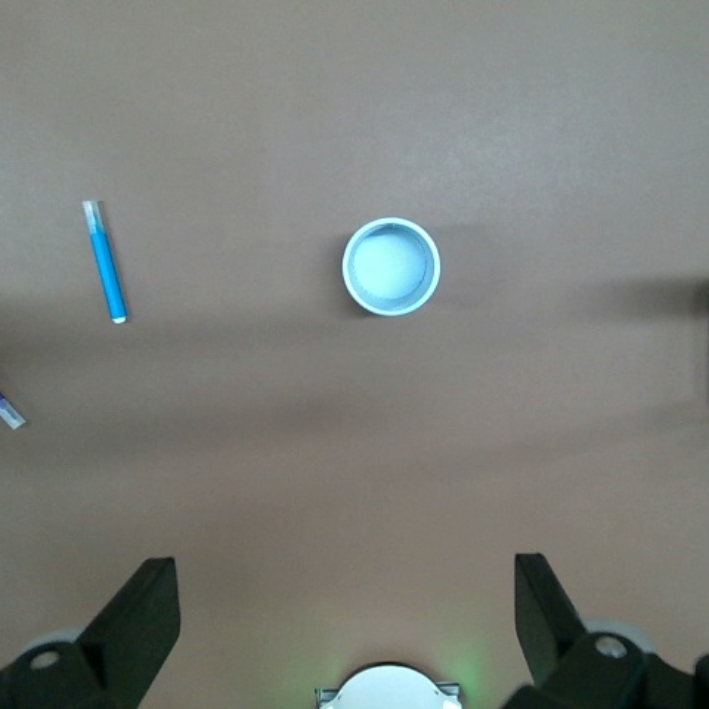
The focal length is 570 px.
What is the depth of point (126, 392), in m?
0.656
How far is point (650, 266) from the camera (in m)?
0.621
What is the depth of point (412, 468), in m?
0.676
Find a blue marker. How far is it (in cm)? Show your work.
Position in the image: (96, 229)
Edge pixels: (90, 201), (120, 322)
Size in pixels = sqrt((120 - 90)^2 + (322 - 201)^2) = 125 px
Physical size: about 13.1 cm
Depth = focal length * physical size / size in pixels = 570 * 13.1 / 125 = 59.7 cm
